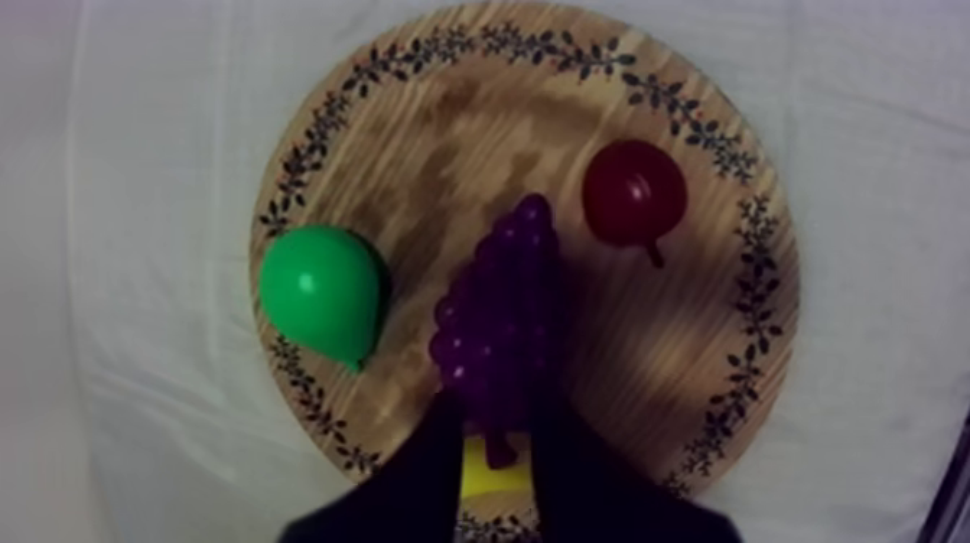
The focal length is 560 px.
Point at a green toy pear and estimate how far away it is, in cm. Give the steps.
Location: (321, 292)
Endpoints: (297, 344), (353, 233)
Size in the image = √((353 - 297)² + (344 - 233)²) = 124 px
Real size ≈ 6.7 cm
Depth = focal length · real size / size in the image = 560 · 6.7 / 124 = 30.3 cm
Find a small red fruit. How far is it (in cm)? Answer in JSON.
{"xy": [634, 192], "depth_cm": 23.6}
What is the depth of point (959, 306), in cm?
23.7
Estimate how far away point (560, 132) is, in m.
0.286
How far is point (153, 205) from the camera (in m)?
0.377
